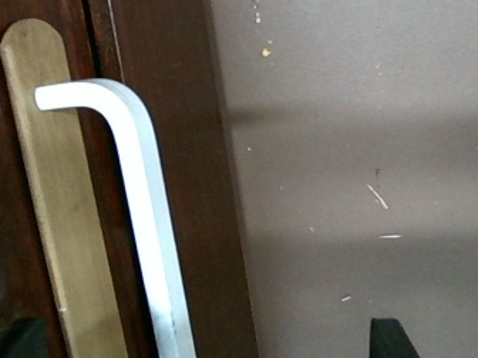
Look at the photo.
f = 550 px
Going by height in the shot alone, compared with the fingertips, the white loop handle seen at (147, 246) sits higher.
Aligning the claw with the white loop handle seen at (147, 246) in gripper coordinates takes 20 mm left and 23 mm up.
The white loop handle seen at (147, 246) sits 32 mm from the gripper's fingertips.
